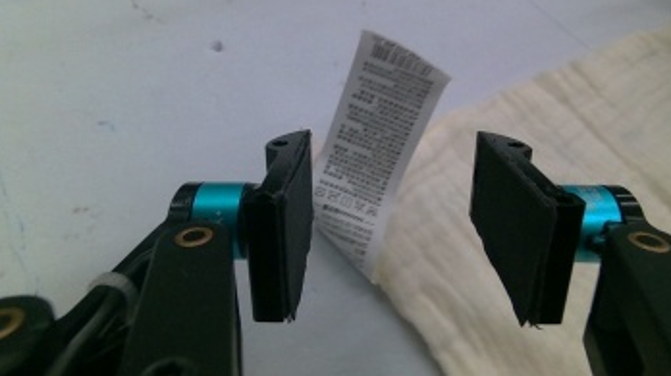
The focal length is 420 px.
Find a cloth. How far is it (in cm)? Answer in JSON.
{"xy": [637, 120], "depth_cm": 22.1}
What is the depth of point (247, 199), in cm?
7.5
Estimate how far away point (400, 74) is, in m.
0.128
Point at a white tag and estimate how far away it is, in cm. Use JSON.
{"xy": [394, 87], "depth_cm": 13.1}
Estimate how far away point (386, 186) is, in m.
0.145
